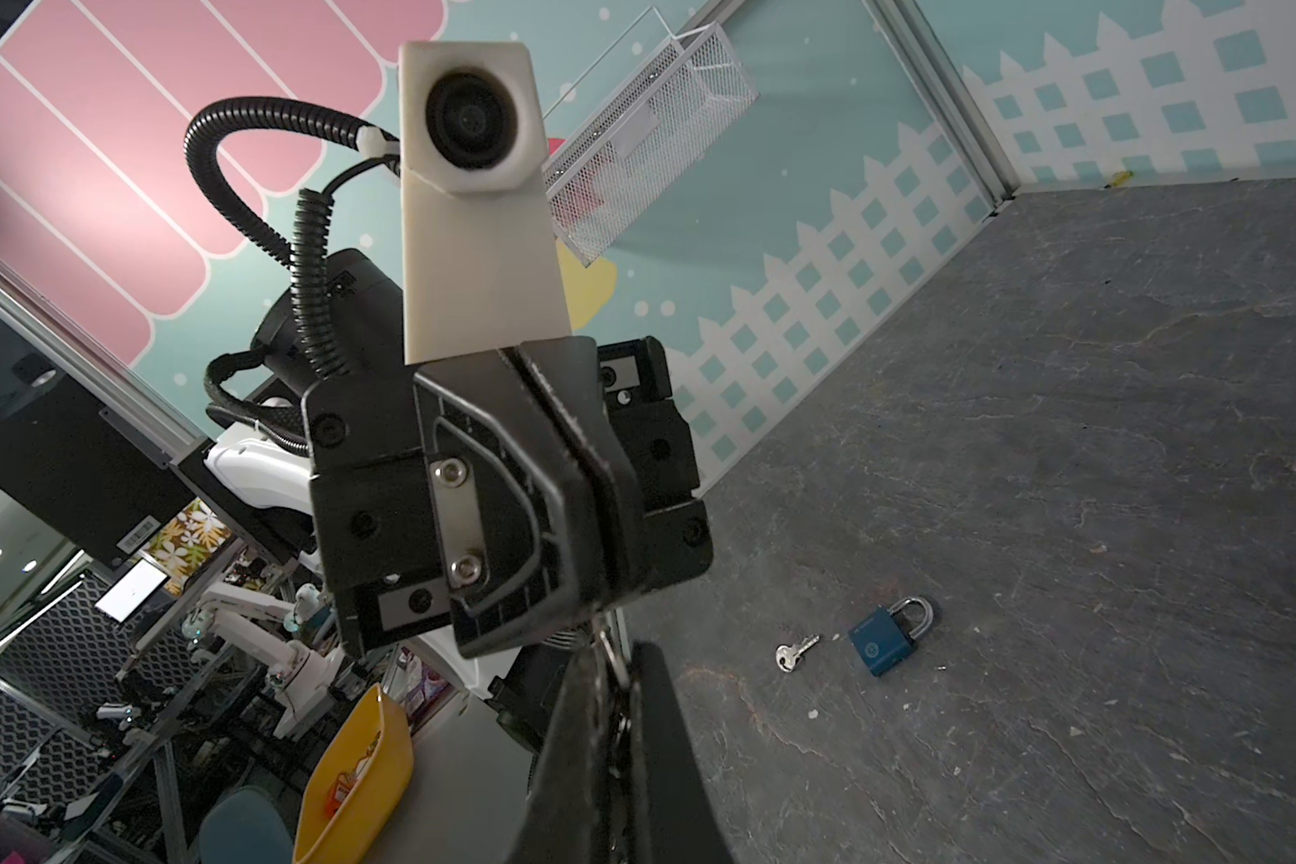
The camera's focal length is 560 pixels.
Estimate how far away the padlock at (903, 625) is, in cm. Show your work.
Actual size ≈ 6.5 cm
Endpoints: (860, 656), (931, 605)
Size in pixels = √((931 - 860)² + (656 - 605)²) = 87 px
Distance = focal length · actual size / size in pixels = 560 · 6.5 / 87 = 41.8 cm
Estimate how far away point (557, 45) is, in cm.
68.6
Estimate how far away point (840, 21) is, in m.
0.718
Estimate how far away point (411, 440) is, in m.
0.137
